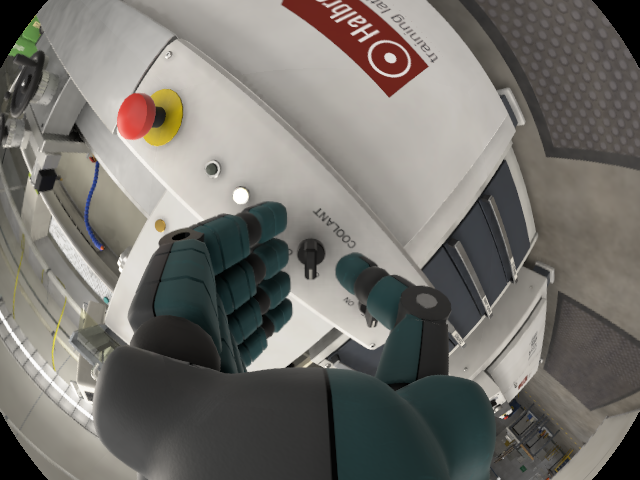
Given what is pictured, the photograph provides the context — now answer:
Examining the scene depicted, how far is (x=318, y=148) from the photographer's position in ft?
0.86

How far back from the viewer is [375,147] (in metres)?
0.28

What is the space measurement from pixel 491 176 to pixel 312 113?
1.686 feet

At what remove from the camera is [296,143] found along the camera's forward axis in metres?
0.17

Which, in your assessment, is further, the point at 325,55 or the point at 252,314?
the point at 325,55

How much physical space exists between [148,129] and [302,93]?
0.19 meters

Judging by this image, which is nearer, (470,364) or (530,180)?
(530,180)

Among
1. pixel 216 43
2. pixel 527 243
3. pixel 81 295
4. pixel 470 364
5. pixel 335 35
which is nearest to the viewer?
pixel 216 43

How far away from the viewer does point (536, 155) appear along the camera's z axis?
1.245ft

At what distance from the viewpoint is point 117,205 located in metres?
0.60

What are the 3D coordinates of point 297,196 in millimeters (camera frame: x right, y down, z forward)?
(-19, -37, 181)

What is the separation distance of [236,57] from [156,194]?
0.29m

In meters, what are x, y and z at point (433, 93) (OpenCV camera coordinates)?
(0.184, -0.237, 0.265)

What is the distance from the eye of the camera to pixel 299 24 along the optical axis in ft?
0.67

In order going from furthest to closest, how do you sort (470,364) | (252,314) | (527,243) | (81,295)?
1. (81,295)
2. (470,364)
3. (527,243)
4. (252,314)

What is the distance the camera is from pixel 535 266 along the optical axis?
655 millimetres

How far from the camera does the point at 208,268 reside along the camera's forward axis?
78mm

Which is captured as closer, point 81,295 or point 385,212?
point 385,212

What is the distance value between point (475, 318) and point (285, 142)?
0.78m

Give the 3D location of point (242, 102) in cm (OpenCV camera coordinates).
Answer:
(-6.3, -11.2, 14.6)

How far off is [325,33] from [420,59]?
0.16 m

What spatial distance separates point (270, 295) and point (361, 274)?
0.07m

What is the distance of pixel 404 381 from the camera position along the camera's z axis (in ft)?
0.22
